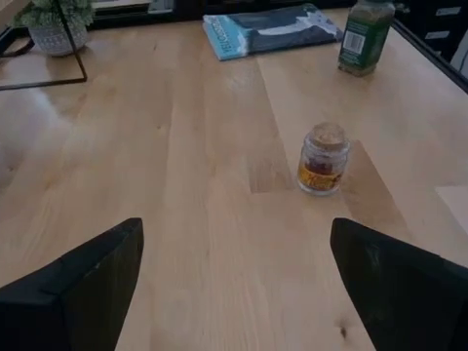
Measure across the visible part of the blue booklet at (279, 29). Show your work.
Physical size ≈ 21.6 cm
Edge pixels: (208, 38), (332, 24)
Size in pixels = √((332 - 208)² + (38 - 24)²) = 125 px
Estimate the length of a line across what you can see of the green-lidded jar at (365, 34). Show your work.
Physical size ≈ 5.4 cm
Edge pixels: (345, 28), (384, 41)
Size in pixels = √((384 - 345)² + (41 - 28)²) = 41 px
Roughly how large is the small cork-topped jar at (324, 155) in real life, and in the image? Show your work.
Physical size ≈ 6.5 cm
Edge pixels: (316, 194), (331, 123)
Size in pixels = √((331 - 316)² + (194 - 123)²) = 73 px
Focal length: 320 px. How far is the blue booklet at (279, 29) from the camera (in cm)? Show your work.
Distance = focal length · physical size / size in pixels = 320 · 21.6 / 125 = 55.3 cm
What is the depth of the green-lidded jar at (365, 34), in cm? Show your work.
Distance = focal length · physical size / size in pixels = 320 · 5.4 / 41 = 42.1 cm
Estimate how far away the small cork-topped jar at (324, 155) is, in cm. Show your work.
Distance = focal length · physical size / size in pixels = 320 · 6.5 / 73 = 28.5 cm
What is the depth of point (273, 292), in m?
0.232
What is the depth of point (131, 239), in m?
0.094
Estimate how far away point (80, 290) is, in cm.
6.7
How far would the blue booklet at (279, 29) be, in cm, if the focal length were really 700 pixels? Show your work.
Distance = focal length · physical size / size in pixels = 700 · 21.6 / 125 = 121.0 cm
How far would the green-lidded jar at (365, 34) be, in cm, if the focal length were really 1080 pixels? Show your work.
Distance = focal length · physical size / size in pixels = 1080 · 5.4 / 41 = 142.2 cm
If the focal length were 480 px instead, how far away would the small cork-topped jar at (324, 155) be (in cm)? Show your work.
Distance = focal length · physical size / size in pixels = 480 · 6.5 / 73 = 42.7 cm
